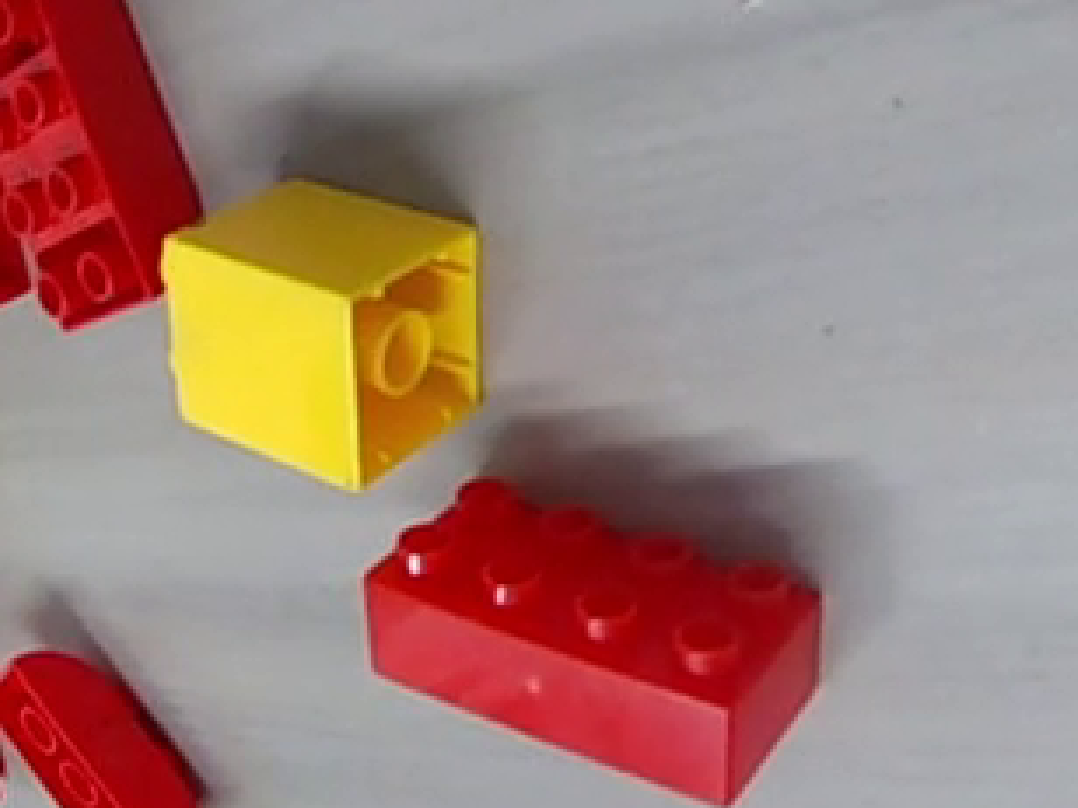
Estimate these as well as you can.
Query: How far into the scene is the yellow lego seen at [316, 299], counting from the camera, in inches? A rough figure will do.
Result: approx. 8 in
